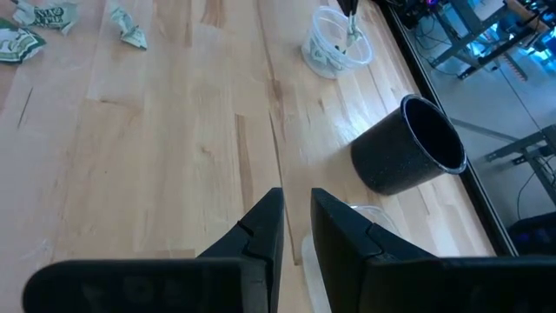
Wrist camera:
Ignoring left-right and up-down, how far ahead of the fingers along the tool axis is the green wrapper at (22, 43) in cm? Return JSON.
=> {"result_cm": 12.9}
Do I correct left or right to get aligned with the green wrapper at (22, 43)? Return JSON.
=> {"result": "left"}
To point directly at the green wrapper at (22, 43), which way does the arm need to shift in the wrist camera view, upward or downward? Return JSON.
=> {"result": "up"}
